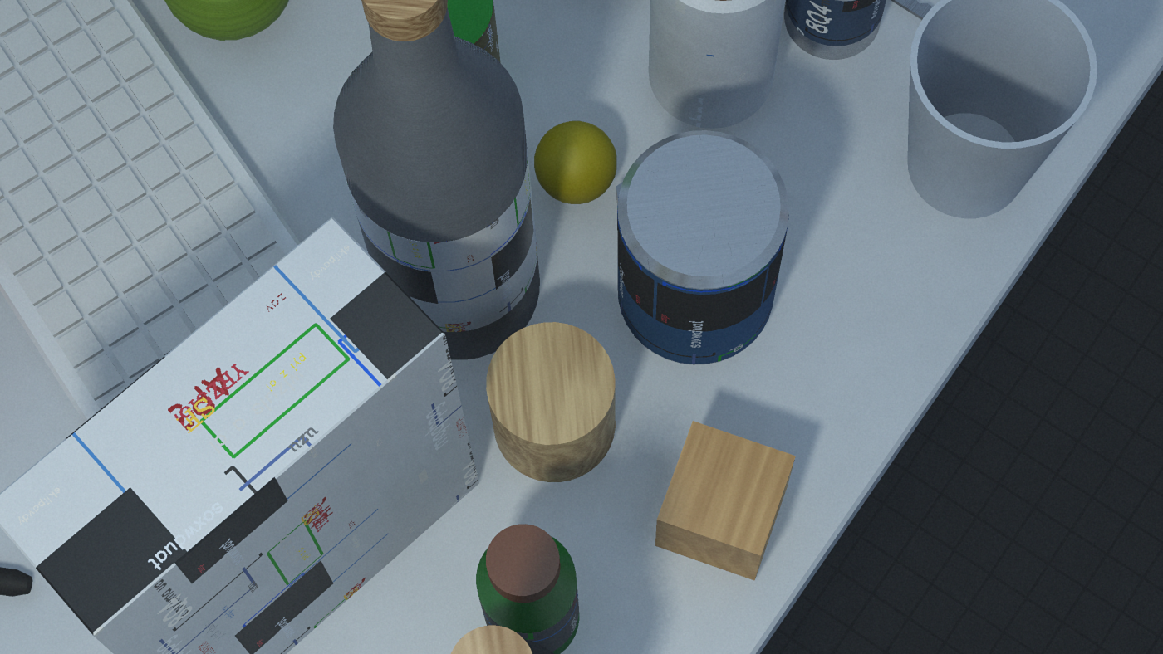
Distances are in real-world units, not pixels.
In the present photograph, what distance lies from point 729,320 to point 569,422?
8.6 cm

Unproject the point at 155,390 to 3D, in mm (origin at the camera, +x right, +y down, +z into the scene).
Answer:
(-158, 24, 810)

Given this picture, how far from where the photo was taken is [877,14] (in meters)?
1.057

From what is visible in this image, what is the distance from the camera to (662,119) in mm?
1075

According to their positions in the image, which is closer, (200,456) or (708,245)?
(200,456)

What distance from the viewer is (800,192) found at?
41.76 inches

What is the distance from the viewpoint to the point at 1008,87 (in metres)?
1.039

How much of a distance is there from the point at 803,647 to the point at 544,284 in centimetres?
94.7

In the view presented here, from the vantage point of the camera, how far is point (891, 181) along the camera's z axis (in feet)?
3.484

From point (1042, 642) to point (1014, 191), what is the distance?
97.5 cm

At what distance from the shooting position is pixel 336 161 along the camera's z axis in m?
1.070

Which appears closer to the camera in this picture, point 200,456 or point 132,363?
point 200,456

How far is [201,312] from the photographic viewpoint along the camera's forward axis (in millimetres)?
1027

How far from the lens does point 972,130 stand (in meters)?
1.066

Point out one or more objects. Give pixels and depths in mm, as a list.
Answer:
- cylinder (552, 401): 963 mm
- block (723, 500): 960 mm

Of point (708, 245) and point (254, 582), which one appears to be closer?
point (254, 582)

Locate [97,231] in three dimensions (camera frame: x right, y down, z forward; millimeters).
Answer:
(-230, -46, 1042)

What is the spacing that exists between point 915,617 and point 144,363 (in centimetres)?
106.2
